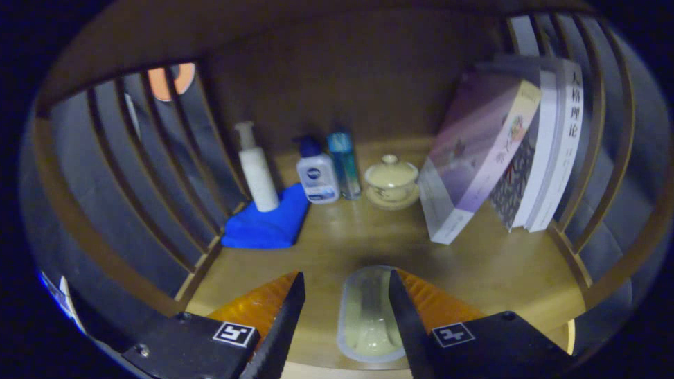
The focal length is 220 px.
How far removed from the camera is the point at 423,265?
9.58 inches

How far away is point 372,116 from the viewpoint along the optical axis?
1.098 ft

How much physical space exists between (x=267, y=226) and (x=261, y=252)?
0.049 meters

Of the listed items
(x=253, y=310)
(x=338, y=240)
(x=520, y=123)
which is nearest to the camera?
(x=253, y=310)

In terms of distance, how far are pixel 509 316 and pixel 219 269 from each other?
357 mm

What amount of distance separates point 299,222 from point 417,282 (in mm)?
265

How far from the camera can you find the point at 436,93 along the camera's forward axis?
0.957 ft

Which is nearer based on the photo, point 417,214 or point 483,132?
point 483,132

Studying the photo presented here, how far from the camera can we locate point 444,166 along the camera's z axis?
284mm

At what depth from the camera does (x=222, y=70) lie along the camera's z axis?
29.8 centimetres

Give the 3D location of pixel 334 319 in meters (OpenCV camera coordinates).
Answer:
(-0.006, 0.162, 0.202)

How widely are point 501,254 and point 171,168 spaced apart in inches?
18.62

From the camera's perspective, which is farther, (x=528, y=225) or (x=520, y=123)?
(x=528, y=225)

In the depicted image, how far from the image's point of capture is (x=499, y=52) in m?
0.211

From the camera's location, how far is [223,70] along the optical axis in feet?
0.979

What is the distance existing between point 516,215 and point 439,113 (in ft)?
0.707

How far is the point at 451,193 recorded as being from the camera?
0.245 meters

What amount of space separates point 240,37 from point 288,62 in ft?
0.346

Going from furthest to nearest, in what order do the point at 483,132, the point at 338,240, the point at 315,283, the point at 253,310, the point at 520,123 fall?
the point at 338,240 → the point at 315,283 → the point at 483,132 → the point at 520,123 → the point at 253,310

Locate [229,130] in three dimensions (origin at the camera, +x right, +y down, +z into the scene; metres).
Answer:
(-0.205, -0.126, 0.374)

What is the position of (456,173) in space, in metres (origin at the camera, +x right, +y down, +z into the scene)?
(0.145, -0.022, 0.245)

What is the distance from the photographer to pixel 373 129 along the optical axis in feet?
1.142

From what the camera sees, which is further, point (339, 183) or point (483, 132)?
point (339, 183)
